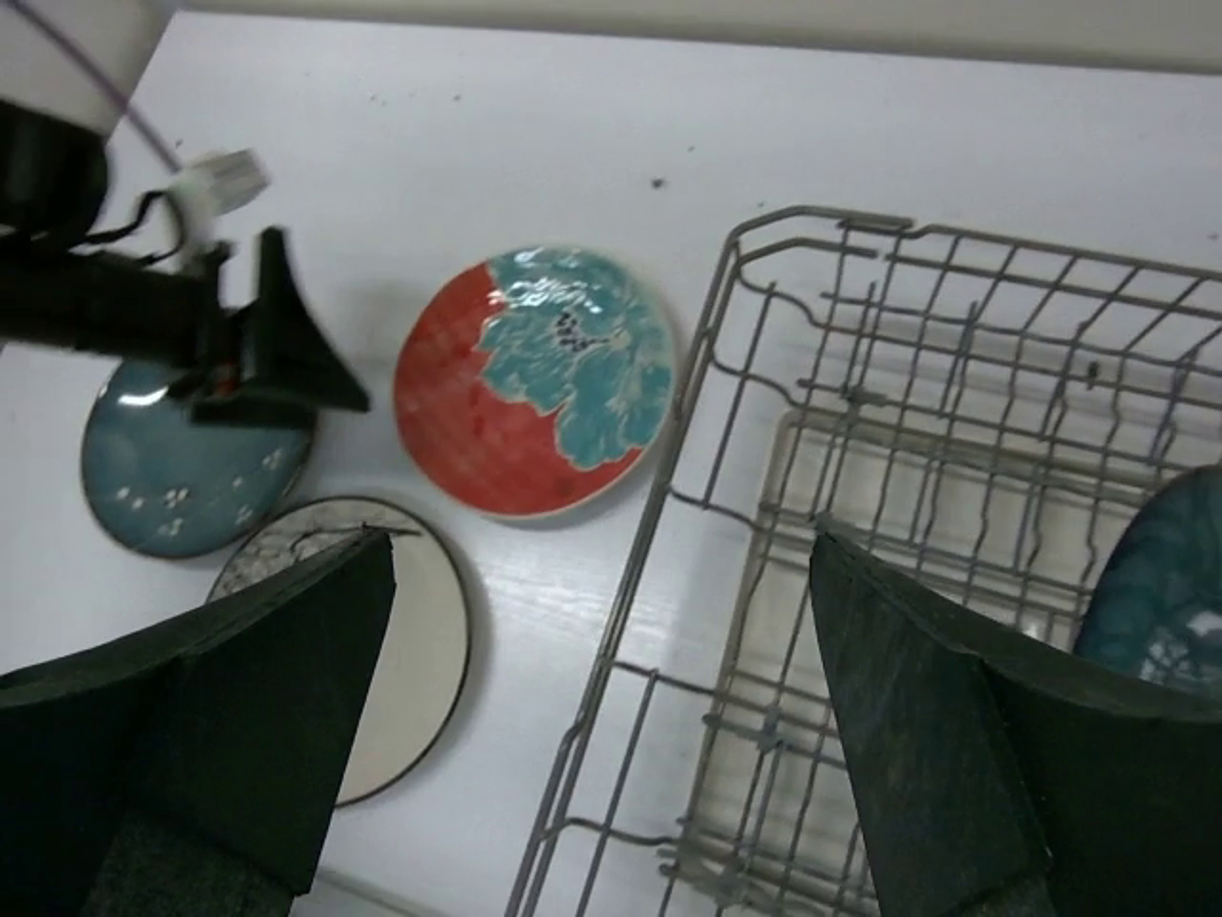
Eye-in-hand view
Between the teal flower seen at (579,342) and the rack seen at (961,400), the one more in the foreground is the rack.
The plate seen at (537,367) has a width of eight inches.
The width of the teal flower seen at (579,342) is five inches.
